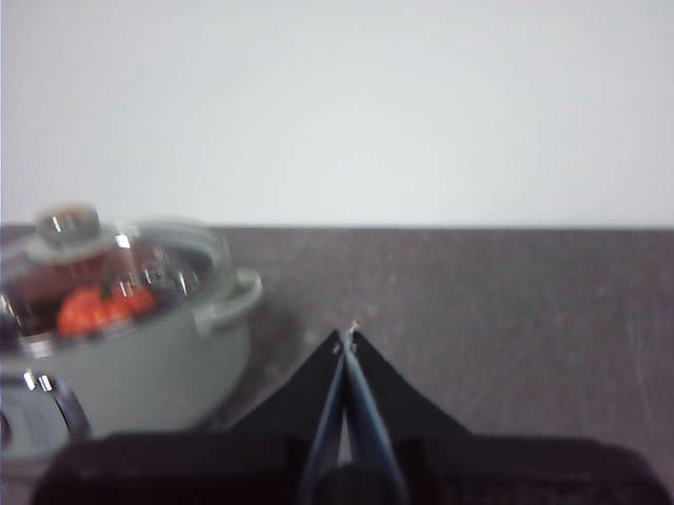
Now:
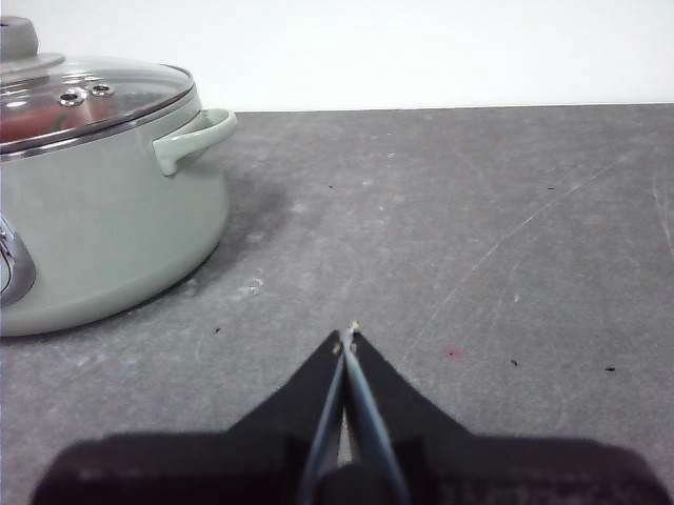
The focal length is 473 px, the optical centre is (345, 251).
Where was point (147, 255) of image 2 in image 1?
[182, 406]
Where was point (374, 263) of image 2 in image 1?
hidden
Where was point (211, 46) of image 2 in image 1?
[232, 172]
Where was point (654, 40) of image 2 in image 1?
[627, 174]
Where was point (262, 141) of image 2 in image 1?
[276, 261]
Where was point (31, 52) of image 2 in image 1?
[93, 233]
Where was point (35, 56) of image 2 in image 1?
[96, 234]
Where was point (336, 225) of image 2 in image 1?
hidden
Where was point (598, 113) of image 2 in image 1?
[580, 237]
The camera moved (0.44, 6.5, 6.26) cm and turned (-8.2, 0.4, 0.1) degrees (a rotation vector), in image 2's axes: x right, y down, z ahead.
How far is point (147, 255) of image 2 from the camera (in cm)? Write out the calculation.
In image 1: (182, 406)
Lens distortion: small
With the camera's turn undone = (182, 406) rotated by (8.2, -0.4, -0.1) degrees = (184, 334)
Disparity in y = 334 - 255 = 79 px
Pixels from centre = 334 - 251 = 83 px
Depth = (focal length × move down - pixels from centre × move ahead) / disparity = (473 × 6.5 - 83 × 6.26) / 79 = (3074.5 - 519.58) / 79 = 2554.92 / 79 = 32.3 cm
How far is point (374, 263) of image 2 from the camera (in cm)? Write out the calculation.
In image 1: hidden, so can't triangulate
Depth ≈ 38.7 cm
